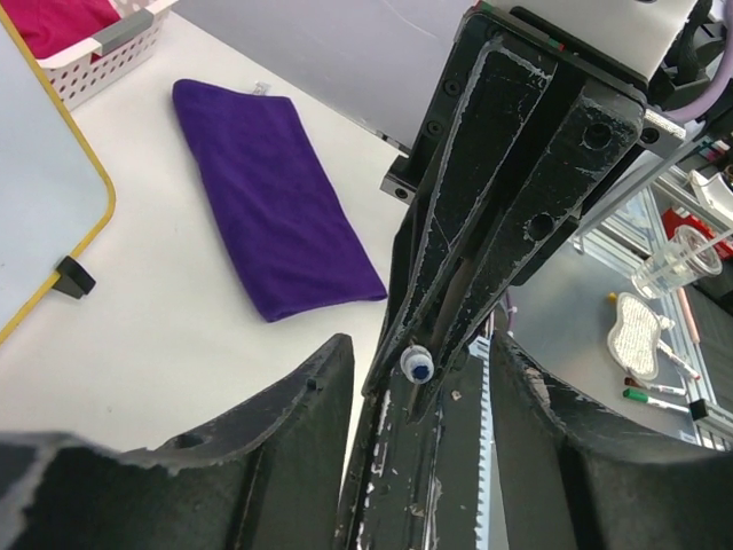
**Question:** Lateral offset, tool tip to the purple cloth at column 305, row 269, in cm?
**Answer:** Left by 11.5 centimetres

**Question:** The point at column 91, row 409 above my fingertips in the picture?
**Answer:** No

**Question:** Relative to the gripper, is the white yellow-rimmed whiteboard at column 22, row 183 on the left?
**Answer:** Yes

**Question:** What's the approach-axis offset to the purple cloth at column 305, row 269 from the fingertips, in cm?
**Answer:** 23.4 centimetres

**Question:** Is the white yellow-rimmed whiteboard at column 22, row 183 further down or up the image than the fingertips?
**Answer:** Up

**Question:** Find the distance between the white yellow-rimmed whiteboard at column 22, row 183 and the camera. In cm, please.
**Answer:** 31.8 centimetres

